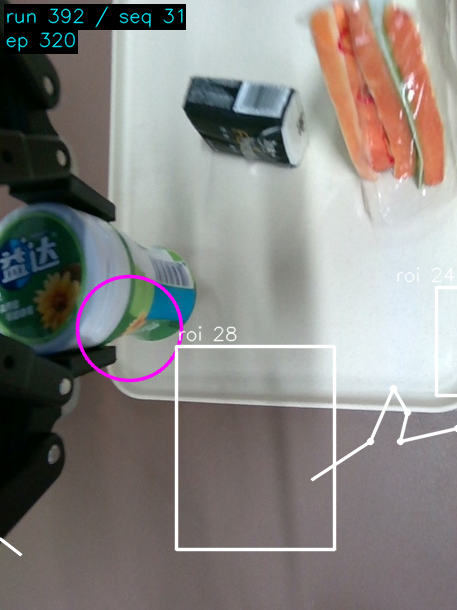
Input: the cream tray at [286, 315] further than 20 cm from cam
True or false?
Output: true
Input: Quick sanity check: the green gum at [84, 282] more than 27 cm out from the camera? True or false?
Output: false
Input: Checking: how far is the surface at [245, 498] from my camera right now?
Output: around 26.0 cm
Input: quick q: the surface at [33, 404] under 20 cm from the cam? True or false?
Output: true
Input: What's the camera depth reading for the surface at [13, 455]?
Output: around 9.1 cm
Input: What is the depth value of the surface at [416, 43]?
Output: around 16.0 cm
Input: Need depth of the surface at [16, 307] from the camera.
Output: around 12.8 cm
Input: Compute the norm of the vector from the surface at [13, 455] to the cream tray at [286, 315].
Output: around 19.5 cm
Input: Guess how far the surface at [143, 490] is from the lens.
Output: around 28.9 cm
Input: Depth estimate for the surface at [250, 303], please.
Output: around 26.8 cm
